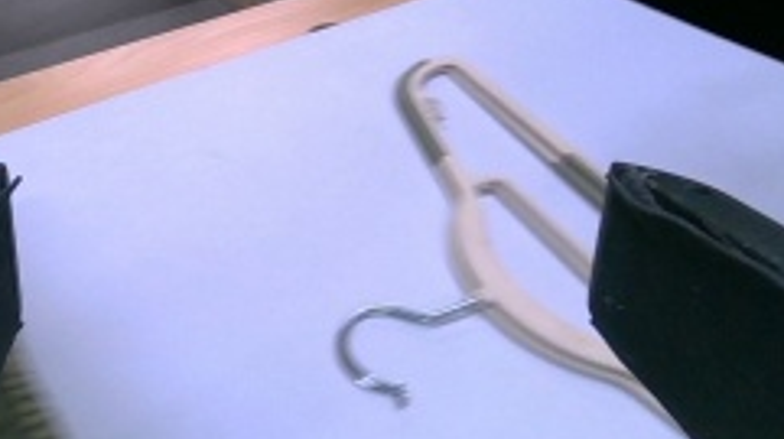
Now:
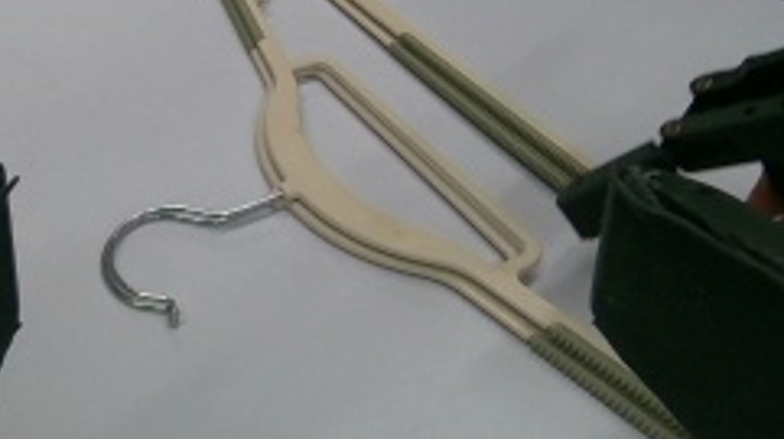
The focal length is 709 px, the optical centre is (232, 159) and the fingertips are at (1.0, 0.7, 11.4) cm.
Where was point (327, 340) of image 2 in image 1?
[529, 429]
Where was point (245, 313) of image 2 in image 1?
[458, 401]
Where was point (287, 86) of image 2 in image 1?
[469, 199]
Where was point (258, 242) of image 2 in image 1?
[462, 340]
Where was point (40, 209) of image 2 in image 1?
[280, 304]
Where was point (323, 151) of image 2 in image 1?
[508, 261]
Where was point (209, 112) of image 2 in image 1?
[405, 221]
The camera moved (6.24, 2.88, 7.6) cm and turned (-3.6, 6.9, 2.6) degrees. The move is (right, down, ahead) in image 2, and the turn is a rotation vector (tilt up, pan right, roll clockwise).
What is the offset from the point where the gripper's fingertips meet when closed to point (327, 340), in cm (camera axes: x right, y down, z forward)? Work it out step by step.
Same point in image 1: (529, 429)
Lens distortion: small
With the camera's turn undone = (529, 429) rotated by (3.6, -6.9, -2.6) degrees = (438, 358)
Shift in x = 438 - 327 = 111 px
Pixels from centre = 438 - 232 = 206 px
Depth = (focal length * move right - pixels from centre * move ahead) / shift = (709 * 6.24 - 206 * 7.6) / 111 = (4424.16 - 1565.6) / 111 = 2858.56 / 111 = 25.8 cm
Right of the camera = (x - centre x) * depth / focal length = (327 - 232) * 25.8 / 709 = 3.5 cm
Down from the camera = (y - centre y) * depth / focal length = (340 - 159) * 25.8 / 709 = 6.6 cm
Offset = (right, down, depth) - fingertips = (3.5, 6.6, 25.8) - (1.0, 0.7, 11.4) = (2.5, 5.9, 14.4) cm
If I closed now, would that point be between the fingertips? no
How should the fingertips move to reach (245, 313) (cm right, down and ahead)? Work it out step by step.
Same point in image 1: (458, 401)
Lens distortion: small
With the camera's turn undone = (458, 401) rotated by (3.6, -6.9, -2.6) degrees = (373, 338)
Shift in x = 373 - 245 = 128 px
Pixels from centre = 373 - 232 = 141 px
Depth = (focal length * move right - pixels from centre * move ahead) / shift = (709 * 6.24 - 141 * 7.6) / 128 = (4424.16 - 1071.6) / 128 = 3352.56 / 128 = 26.2 cm
Right of the camera = (x - centre x) * depth / focal length = (245 - 232) * 26.2 / 709 = 0.5 cm
Down from the camera = (y - centre y) * depth / focal length = (313 - 159) * 26.2 / 709 = 5.7 cm
Offset = (right, down, depth) - fingertips = (0.5, 5.7, 26.2) - (1.0, 0.7, 11.4) = (-0.5, 5.0, 14.8) cm
If I closed now, would that point be between the fingertips? no
